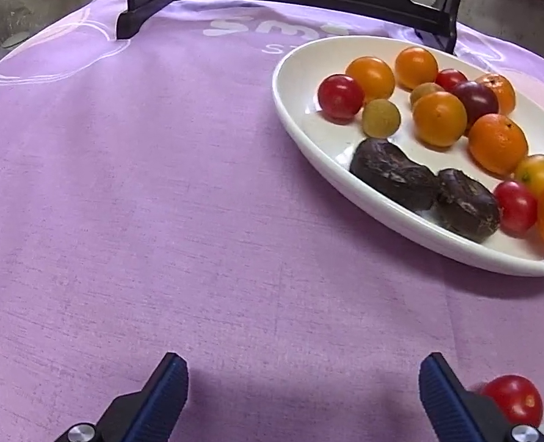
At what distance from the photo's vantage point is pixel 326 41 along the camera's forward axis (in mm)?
276

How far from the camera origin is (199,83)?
0.871 ft

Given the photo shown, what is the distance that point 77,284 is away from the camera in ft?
0.497

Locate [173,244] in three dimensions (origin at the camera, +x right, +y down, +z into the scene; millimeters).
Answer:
(-46, 10, 171)

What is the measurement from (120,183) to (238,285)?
3.55 inches

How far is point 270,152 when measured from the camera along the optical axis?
221 millimetres

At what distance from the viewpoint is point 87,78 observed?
26.5 cm

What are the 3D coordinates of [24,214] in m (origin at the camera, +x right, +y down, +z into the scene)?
(-0.135, -0.007, 0.173)

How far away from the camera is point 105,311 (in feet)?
0.476

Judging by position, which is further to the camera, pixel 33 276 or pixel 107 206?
pixel 107 206

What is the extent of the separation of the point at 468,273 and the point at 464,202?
0.038 m

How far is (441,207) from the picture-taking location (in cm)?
17.2

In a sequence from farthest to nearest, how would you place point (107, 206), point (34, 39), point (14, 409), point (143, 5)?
point (143, 5) → point (34, 39) → point (107, 206) → point (14, 409)

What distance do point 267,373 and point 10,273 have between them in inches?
5.19

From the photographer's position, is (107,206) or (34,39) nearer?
(107,206)

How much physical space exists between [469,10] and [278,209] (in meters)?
1.030

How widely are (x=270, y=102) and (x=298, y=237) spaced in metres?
0.120

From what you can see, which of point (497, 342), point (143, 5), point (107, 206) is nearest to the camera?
point (497, 342)

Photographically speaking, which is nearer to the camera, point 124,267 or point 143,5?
point 124,267

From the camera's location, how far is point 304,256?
173 mm

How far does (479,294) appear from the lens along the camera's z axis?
166 mm

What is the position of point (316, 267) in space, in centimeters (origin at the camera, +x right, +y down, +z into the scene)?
(2.0, 2.1, 16.9)
